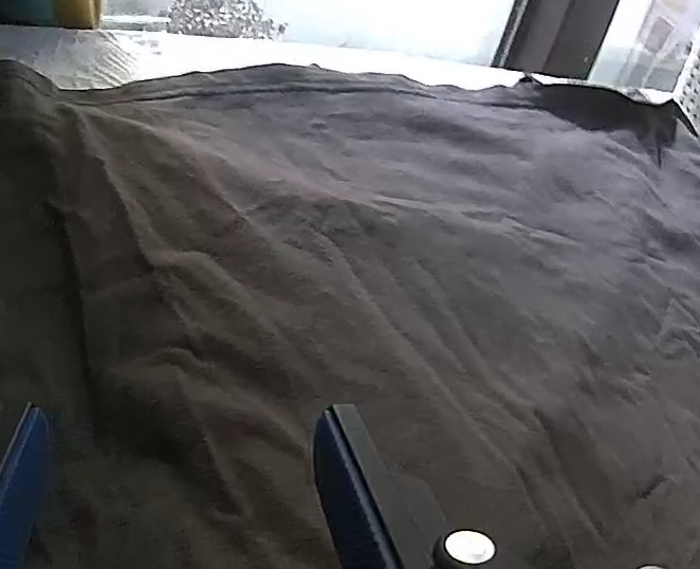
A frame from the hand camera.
the spot at [585, 97] depth estimate (cm):
43.7
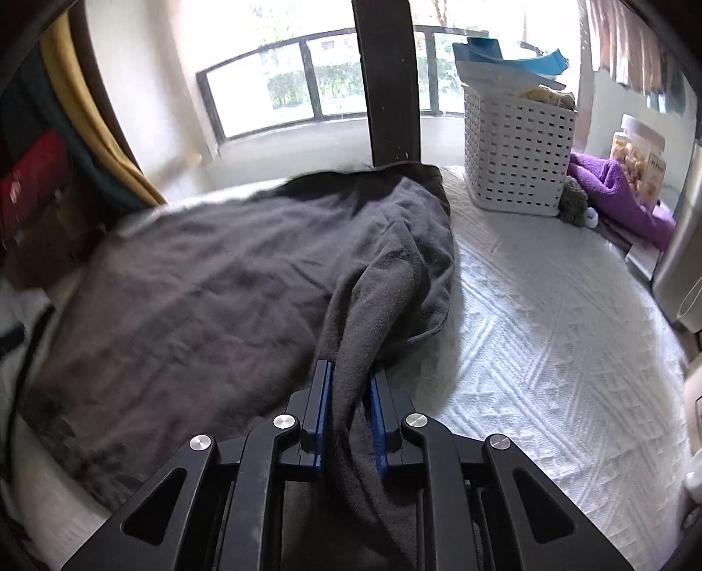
the spot at [513, 380] depth estimate (cm):
12.6
